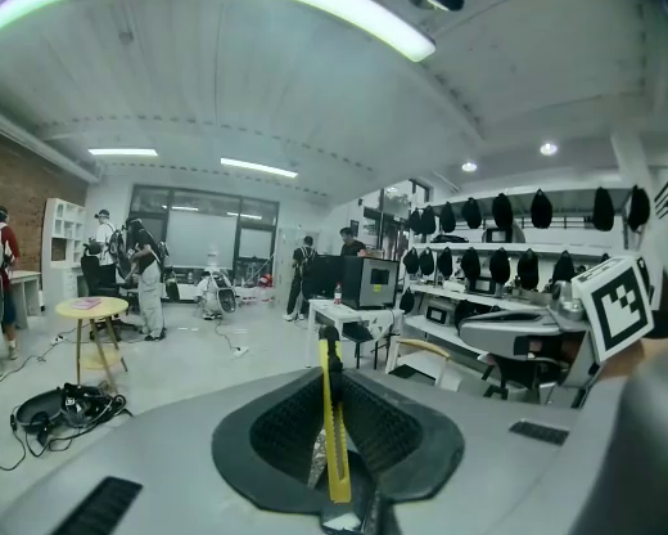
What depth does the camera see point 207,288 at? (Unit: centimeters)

Approximately 289.4 centimeters.

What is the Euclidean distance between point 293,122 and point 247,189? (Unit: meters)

Approximately 2.441 meters.

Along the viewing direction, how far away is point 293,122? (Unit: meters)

Approximately 2.143 meters.

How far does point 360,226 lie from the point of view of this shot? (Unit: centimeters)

Approximately 550.7 centimeters.

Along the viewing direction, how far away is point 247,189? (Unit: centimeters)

Approximately 408.4 centimeters.

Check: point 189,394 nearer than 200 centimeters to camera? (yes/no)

Yes.

